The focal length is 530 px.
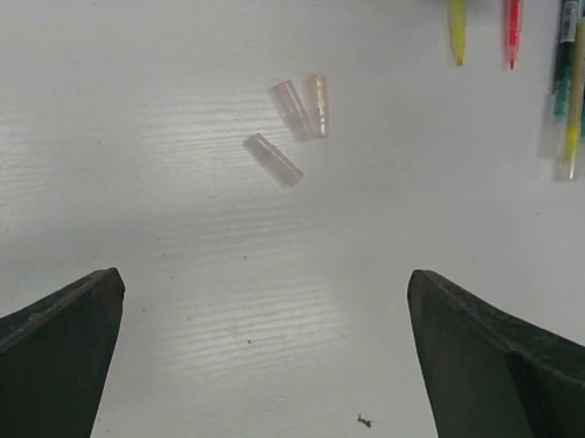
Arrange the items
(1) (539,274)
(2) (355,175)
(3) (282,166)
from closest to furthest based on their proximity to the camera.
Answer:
(3) (282,166), (2) (355,175), (1) (539,274)

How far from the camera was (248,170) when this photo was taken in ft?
0.903

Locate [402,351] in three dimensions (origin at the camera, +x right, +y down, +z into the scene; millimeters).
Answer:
(67, 81, 322)

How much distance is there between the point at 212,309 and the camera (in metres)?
0.269

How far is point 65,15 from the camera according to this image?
0.235m

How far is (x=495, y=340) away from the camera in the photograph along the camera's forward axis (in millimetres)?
93

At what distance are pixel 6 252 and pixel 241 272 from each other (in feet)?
0.363

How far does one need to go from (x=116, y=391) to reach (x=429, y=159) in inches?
8.69

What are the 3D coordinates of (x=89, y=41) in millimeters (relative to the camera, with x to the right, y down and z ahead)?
(-93, -82, 240)

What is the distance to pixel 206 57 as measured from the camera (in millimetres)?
264

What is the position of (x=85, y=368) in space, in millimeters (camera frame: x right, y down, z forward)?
(-49, 35, 123)

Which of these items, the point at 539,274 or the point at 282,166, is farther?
the point at 539,274

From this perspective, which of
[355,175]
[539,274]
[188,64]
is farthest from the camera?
[539,274]

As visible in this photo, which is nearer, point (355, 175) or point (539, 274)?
point (355, 175)

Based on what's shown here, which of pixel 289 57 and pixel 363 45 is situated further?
pixel 363 45

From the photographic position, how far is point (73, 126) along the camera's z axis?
238 millimetres

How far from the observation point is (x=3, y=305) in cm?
22.6

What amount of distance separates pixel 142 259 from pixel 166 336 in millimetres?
40

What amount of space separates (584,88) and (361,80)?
18.8 centimetres

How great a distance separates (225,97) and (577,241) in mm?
285

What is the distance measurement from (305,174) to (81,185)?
4.54 inches

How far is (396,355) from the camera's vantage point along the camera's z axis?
0.321 metres

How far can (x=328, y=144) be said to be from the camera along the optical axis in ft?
0.971
